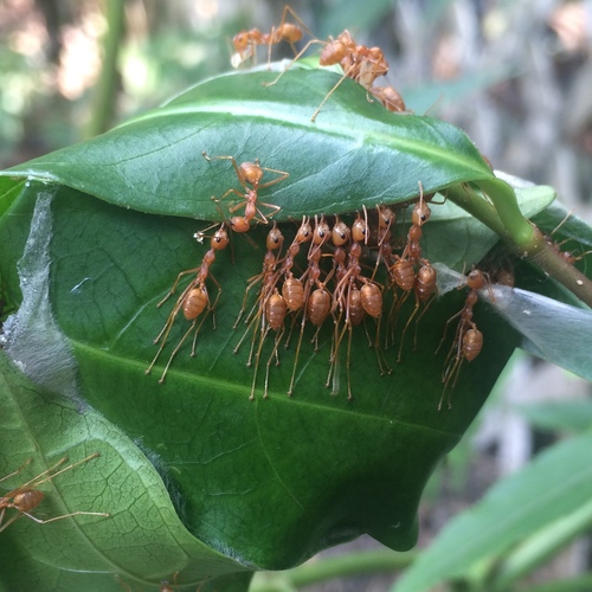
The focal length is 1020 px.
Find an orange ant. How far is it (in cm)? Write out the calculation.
Pixel: (353, 297)
Edge pixels: (351, 399), (358, 214)
Span in the image = sqrt((358 - 351)^2 + (399 - 214)^2) = 185 px
Physical span: about 1.5 cm
Distance from the camera = focal length * physical span / span in the image = 1020 * 1.5 / 185 = 8.3 cm
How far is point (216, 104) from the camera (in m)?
0.085
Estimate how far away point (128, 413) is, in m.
0.082
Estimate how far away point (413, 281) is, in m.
0.084
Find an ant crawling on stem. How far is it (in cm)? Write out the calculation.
Pixel: (463, 335)
Edge pixels: (439, 410), (480, 270)
Span in the image = sqrt((480 - 439)^2 + (410 - 270)^2) = 146 px
Physical span: about 1.2 cm
Distance from the camera = focal length * physical span / span in the image = 1020 * 1.2 / 146 = 8.4 cm
